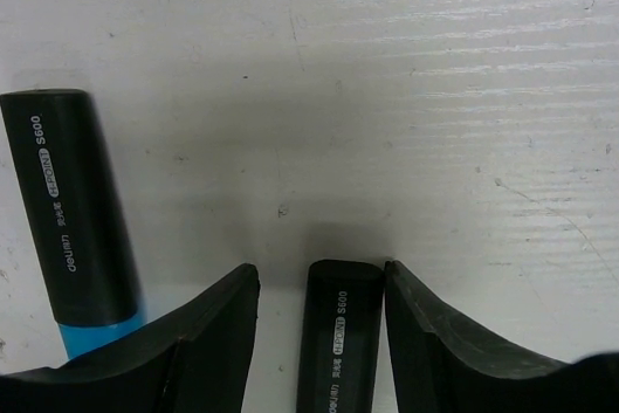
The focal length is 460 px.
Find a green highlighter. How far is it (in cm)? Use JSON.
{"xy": [343, 290], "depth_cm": 14.1}
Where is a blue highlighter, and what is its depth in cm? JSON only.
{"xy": [55, 138], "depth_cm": 12.6}
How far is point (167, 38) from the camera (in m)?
0.124
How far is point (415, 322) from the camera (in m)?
0.093
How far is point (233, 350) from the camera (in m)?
0.112
